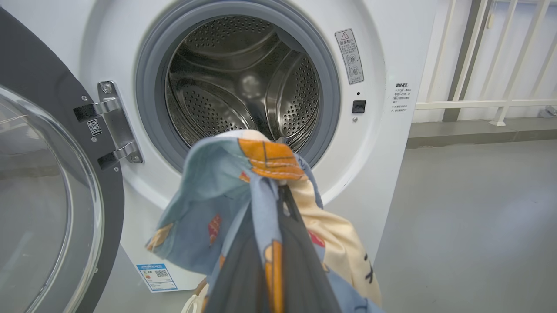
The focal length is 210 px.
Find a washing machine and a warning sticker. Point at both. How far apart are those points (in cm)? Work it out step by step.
Washing machine: pixel (136, 76), depth: about 30.2 cm
Warning sticker: pixel (345, 35), depth: about 30.5 cm
Offset across the image: about 31.1 cm
Depth offset = 30.5 - 30.2 = 0.3 cm
Straight-line distance = sqrt(offset across the image^2 + depth offset^2) = sqrt(31.1^2 + 0.3^2) = 31.1 cm
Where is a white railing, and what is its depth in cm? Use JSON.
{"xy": [509, 100], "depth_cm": 120.4}
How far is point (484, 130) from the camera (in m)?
1.202
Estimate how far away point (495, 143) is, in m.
1.143
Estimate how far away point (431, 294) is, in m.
0.482
